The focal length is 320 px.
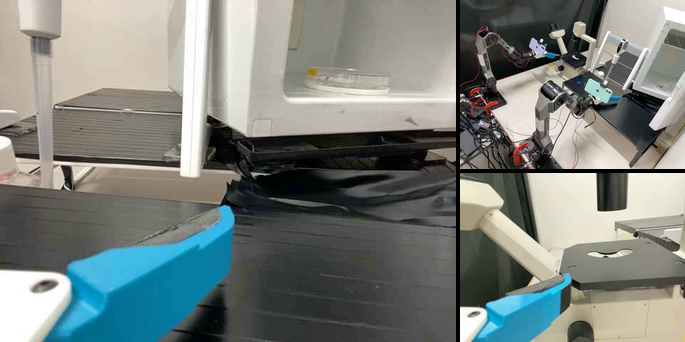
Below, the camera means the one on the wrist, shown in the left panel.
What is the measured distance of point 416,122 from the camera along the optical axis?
33.9 centimetres

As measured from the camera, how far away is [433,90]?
0.394 metres

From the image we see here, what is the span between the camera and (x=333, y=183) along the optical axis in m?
0.305

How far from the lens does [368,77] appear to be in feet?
1.178

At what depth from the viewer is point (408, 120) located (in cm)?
33.4

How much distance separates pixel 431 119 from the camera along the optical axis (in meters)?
0.344

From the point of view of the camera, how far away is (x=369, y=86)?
358 millimetres

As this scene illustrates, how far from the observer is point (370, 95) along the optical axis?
13.43 inches
